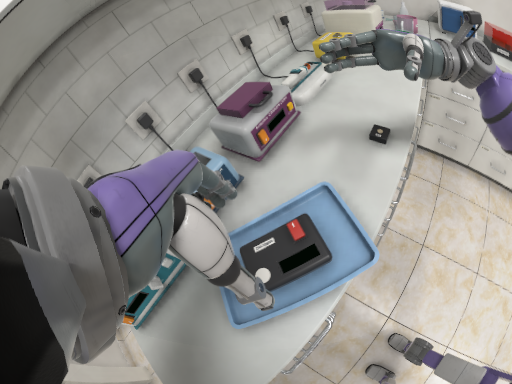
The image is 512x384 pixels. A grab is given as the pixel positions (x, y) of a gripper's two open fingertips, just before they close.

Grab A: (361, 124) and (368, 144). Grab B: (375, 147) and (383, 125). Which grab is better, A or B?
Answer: B

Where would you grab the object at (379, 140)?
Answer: [[366, 132], [392, 140]]

